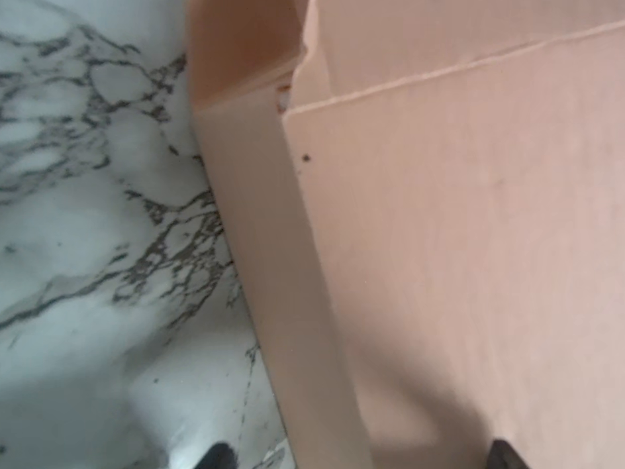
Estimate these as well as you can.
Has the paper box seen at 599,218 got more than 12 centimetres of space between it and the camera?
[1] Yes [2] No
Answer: [2] No
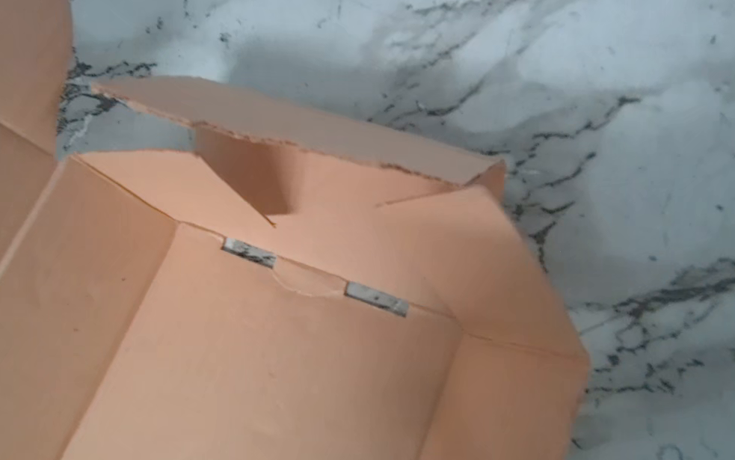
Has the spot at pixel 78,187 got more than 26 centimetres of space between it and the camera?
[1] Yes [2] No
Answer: [2] No
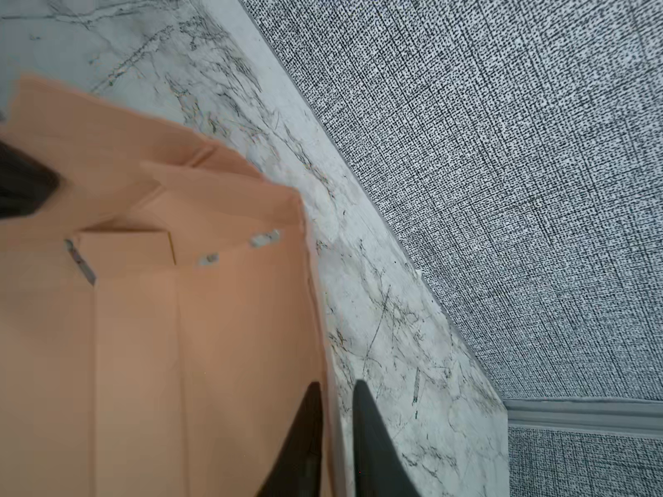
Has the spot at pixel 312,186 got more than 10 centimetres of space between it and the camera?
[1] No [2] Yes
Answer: [2] Yes
